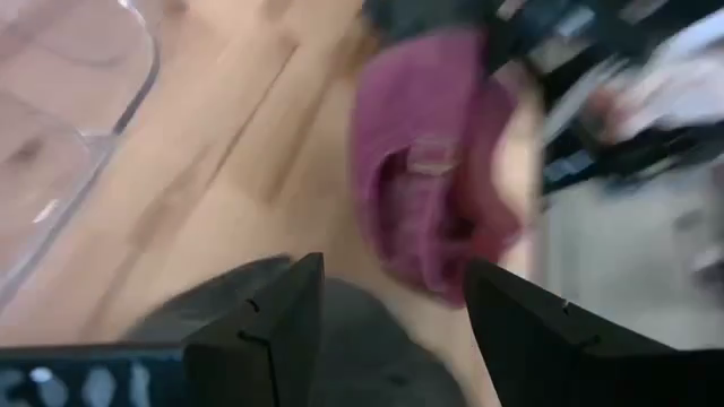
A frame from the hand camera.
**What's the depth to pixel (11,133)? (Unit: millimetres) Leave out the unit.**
176

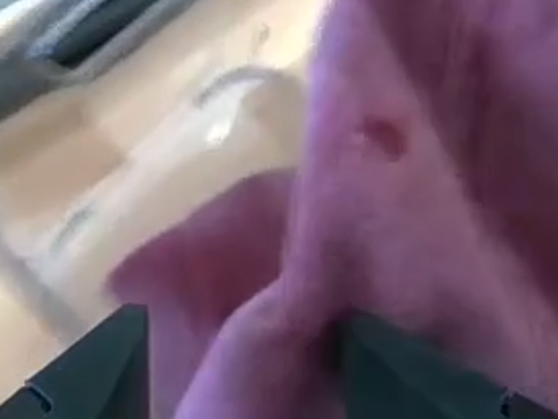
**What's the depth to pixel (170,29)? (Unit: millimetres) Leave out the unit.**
287

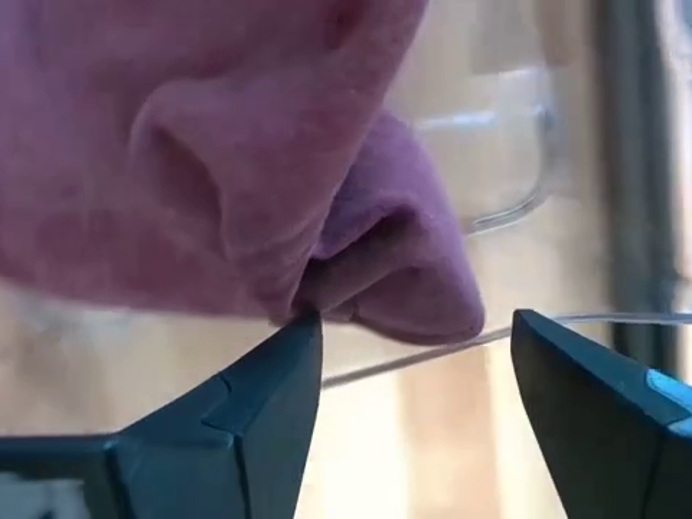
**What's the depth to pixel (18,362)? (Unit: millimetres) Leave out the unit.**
200

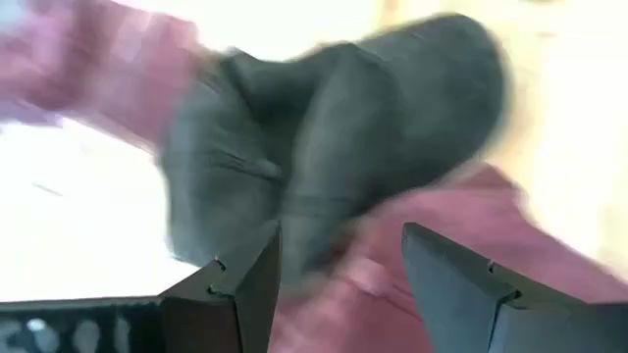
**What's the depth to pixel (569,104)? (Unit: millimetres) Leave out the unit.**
225

